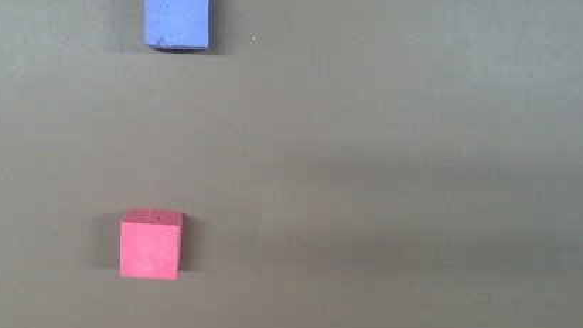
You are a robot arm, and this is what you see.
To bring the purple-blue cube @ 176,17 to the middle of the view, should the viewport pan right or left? Left.
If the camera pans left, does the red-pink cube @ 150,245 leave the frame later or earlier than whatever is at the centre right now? Later.
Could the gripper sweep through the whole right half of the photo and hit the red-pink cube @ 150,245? No.
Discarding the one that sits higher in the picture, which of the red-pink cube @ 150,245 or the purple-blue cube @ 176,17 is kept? The red-pink cube.
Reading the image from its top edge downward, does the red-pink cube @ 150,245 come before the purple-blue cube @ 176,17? No.
